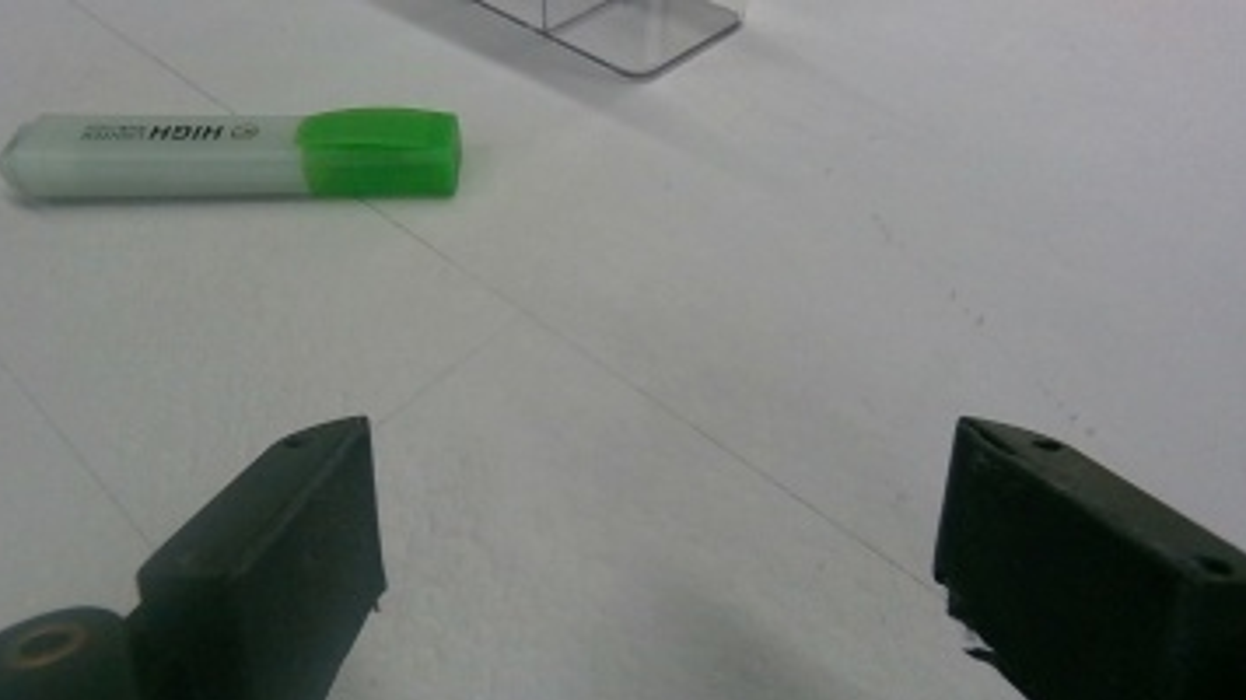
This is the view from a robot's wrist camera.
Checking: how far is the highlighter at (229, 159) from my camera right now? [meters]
~0.200 meters.
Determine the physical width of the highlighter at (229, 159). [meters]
~0.022 meters.
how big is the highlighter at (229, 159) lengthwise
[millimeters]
~121 millimeters.
